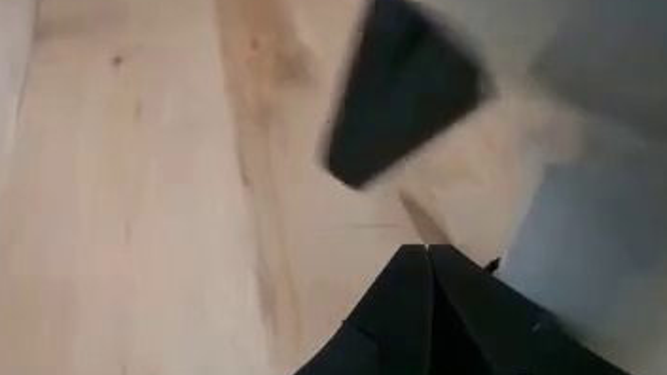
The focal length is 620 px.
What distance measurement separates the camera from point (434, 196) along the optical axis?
0.224 metres

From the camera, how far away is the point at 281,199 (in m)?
0.225

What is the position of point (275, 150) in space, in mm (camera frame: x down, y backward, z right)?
(-15, -242, -22)

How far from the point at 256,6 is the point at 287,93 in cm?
7.5

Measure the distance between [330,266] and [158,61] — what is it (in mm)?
140

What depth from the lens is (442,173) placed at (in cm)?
23.1

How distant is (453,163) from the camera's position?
0.234 meters

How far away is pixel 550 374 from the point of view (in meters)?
0.061

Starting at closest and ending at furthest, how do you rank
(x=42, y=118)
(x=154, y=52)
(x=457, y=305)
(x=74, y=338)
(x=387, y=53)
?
1. (x=457, y=305)
2. (x=387, y=53)
3. (x=74, y=338)
4. (x=42, y=118)
5. (x=154, y=52)

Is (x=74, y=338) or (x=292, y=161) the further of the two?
(x=292, y=161)

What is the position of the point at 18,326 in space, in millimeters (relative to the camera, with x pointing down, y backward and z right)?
(42, -193, -95)

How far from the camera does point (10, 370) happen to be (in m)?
0.184

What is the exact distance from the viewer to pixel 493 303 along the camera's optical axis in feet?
0.260

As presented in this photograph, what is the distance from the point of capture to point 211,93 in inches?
10.51

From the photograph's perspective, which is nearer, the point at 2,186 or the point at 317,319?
the point at 317,319

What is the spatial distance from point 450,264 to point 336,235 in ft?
0.394

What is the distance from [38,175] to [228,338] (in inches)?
4.12

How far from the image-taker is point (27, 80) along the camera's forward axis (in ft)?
0.905

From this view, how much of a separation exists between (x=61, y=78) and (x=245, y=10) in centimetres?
9.3

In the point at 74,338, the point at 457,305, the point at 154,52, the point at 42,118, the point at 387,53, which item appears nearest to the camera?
the point at 457,305

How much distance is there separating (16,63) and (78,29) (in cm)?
3.4

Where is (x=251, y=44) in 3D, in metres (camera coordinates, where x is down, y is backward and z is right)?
(-0.068, -0.291, -0.038)
